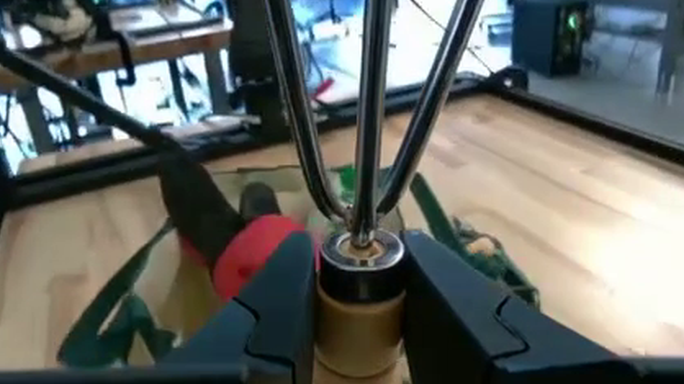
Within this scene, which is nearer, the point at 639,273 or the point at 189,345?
the point at 189,345

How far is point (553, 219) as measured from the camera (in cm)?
53.1

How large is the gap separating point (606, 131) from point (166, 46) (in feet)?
4.26

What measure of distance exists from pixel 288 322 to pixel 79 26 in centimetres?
189.7

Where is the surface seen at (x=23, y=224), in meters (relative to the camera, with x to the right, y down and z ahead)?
(-0.375, 0.039, 0.609)

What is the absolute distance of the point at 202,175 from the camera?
0.945 feet

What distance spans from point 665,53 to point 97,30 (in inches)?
122.70

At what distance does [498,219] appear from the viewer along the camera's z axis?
53.9cm

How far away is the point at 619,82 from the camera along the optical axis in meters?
3.38

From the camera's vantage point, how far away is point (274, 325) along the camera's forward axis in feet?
0.22

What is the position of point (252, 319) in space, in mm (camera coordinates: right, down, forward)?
(-12, 17, 70)

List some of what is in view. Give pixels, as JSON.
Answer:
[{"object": "three-pronged garden fork", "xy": [365, 58]}]

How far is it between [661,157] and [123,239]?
0.61 meters

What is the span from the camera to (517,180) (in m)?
0.61

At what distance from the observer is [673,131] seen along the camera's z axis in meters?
2.68

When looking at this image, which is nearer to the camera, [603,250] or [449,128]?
[603,250]

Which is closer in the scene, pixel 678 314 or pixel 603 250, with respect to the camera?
pixel 678 314

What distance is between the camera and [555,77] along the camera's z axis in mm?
3579
